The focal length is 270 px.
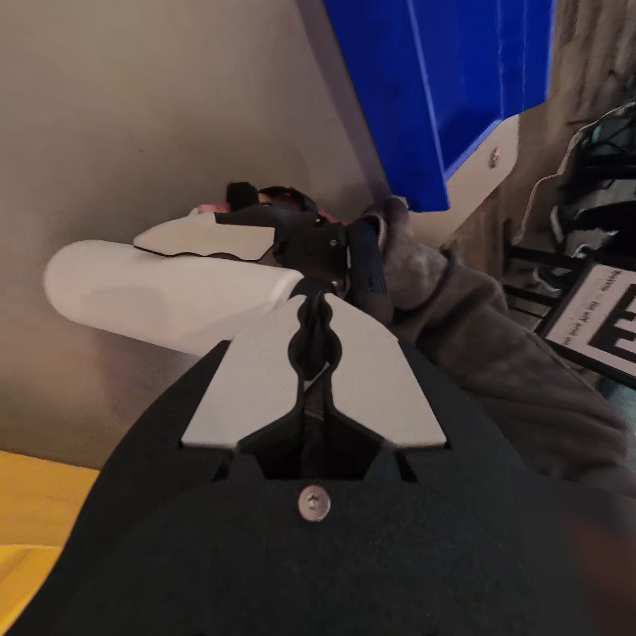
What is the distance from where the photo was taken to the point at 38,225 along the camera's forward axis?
210 mm

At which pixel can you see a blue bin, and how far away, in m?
(440, 86), 0.374 m

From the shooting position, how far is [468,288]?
16.90 inches

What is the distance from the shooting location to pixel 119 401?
297mm

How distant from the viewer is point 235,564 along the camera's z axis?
0.137ft

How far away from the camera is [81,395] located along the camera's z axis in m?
0.274

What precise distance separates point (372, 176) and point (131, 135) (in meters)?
0.277

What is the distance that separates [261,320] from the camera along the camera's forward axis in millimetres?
105

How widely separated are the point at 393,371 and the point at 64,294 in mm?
225

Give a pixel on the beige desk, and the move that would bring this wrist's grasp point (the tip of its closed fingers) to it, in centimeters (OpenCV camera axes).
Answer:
(137, 120), offset (-14.6, -15.2, 7.6)

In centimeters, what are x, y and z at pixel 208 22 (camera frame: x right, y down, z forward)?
(-9.0, -24.3, 21.9)

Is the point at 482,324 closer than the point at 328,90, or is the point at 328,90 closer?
the point at 328,90

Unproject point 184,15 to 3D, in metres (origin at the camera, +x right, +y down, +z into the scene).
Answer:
(-0.106, -0.238, 0.210)

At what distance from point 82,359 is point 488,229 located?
230.3cm

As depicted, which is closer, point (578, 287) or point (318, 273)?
point (318, 273)

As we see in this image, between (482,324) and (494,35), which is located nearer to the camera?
(494,35)

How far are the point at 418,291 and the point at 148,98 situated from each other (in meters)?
0.357

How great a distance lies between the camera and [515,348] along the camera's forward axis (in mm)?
456

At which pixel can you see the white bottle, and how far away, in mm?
[165,296], 159 mm

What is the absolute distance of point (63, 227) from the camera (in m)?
0.218
